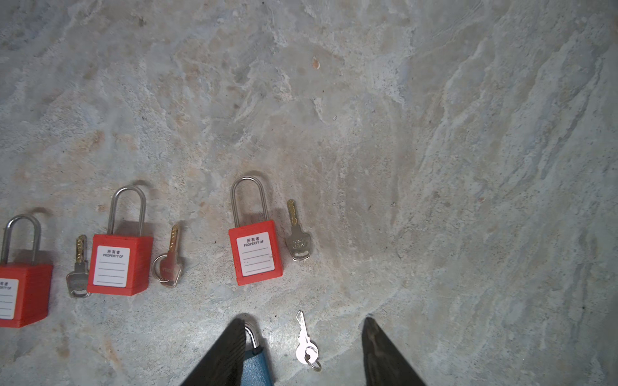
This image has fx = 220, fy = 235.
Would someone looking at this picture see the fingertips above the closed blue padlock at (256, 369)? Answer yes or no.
Yes
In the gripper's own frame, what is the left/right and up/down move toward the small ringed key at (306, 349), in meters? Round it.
Right by 0.01 m / down by 0.11 m
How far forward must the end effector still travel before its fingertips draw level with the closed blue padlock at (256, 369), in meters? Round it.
About 0.05 m
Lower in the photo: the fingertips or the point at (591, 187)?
The fingertips
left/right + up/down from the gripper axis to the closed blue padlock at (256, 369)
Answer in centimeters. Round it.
Left by 3 cm / down by 11 cm
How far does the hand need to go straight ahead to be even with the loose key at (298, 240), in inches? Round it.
About 4 in
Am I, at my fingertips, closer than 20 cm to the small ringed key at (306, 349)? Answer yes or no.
Yes
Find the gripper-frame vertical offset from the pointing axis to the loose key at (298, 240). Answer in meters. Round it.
Down by 0.03 m
